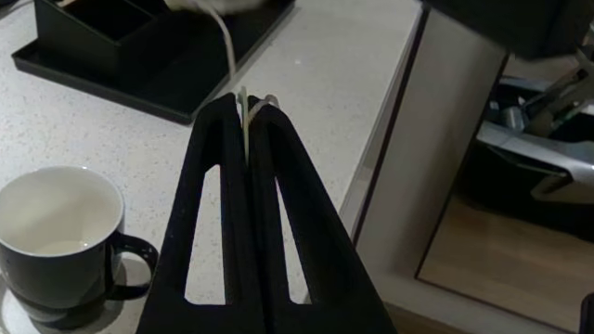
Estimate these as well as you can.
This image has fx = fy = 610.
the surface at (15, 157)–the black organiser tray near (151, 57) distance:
8.2 inches
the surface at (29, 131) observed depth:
23.1 inches
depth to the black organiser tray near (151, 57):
27.1 inches
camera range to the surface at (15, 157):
21.8 inches
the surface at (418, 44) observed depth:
42.8 inches
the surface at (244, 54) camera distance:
29.8 inches
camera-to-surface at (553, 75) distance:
82.2 inches
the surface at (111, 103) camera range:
25.5 inches
